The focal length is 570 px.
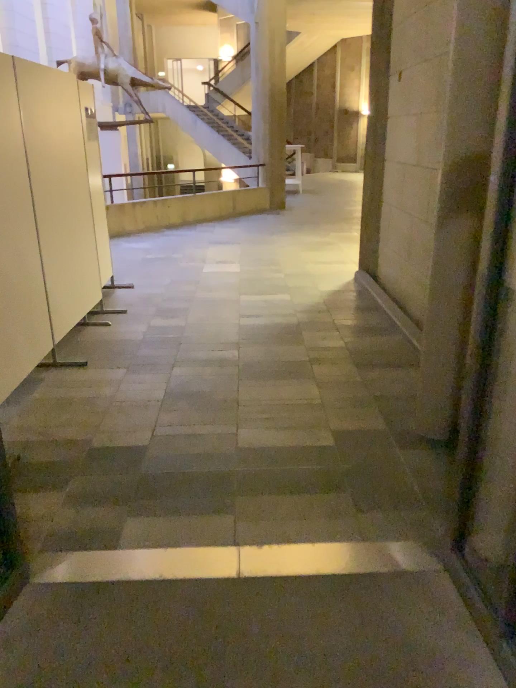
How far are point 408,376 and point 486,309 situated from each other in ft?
6.49

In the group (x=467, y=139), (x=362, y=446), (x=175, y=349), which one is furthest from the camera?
(x=175, y=349)

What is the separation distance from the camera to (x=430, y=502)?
240 cm

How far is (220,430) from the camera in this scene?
306 centimetres

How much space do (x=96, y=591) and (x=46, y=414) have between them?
4.88 ft

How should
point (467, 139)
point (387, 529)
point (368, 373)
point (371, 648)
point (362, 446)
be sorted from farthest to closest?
1. point (368, 373)
2. point (362, 446)
3. point (467, 139)
4. point (387, 529)
5. point (371, 648)

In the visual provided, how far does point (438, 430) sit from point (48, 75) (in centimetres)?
333

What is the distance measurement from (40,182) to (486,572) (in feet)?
10.9

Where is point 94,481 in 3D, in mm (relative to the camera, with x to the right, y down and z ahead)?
(-742, 659, 2600)

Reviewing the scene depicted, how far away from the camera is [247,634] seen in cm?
180

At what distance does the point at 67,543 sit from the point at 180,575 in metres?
0.49

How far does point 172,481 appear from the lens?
2.60 metres

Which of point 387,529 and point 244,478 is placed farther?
point 244,478

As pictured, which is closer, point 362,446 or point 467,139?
point 467,139

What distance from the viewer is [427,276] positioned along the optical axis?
271 cm

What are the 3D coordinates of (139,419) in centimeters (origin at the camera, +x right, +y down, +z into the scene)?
(-65, 46, 318)

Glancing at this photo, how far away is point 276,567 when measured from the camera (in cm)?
208

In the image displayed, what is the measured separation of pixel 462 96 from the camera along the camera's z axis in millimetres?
2447

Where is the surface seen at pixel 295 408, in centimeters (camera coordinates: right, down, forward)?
(22, 41, 328)

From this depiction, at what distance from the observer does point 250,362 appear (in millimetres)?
3924

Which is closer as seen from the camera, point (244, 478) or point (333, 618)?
point (333, 618)

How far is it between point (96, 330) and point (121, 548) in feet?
8.75

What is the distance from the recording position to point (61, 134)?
13.4ft
